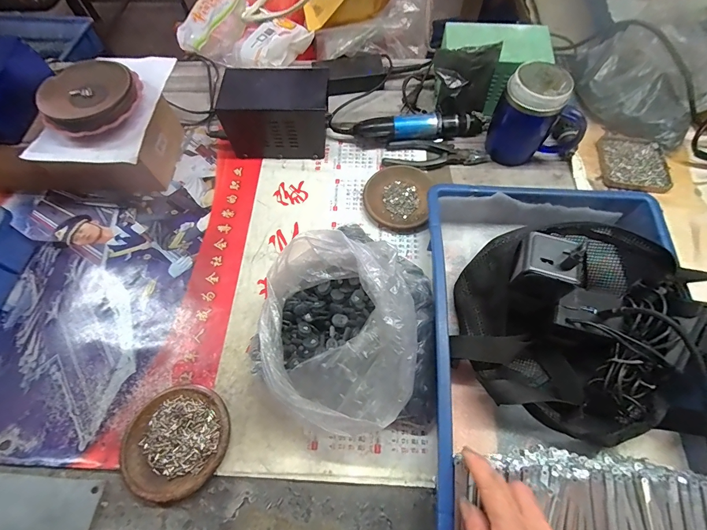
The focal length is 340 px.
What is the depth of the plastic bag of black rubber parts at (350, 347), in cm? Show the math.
Opposite edges: (342, 226), (342, 435)
Real size parallel to the image plane ≈ 23.7 cm
Size in the image = 435 - 226 = 209 px
Distance = focal length · real size / size in the image = 340 · 23.7 / 209 = 38.6 cm
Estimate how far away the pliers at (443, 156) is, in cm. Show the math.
Opposite edges: (385, 157), (487, 162)
Real size parallel to the image plane ≈ 17.0 cm
Size in the image = √((487 - 385)² + (162 - 157)²) = 102 px
Distance = focal length · real size / size in the image = 340 · 17.0 / 102 = 56.7 cm
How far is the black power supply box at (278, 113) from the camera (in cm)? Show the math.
Opposite edges: (215, 113), (326, 113)
Real size parallel to the image plane ≈ 18.0 cm
Size in the image = 326 - 215 = 111 px
Distance = focal length · real size / size in the image = 340 · 18.0 / 111 = 55.1 cm
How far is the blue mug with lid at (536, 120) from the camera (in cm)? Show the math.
Opposite edges: (524, 63), (524, 164)
Real size parallel to the image plane ≈ 15.1 cm
Size in the image = 164 - 63 = 101 px
Distance = focal length · real size / size in the image = 340 · 15.1 / 101 = 50.8 cm
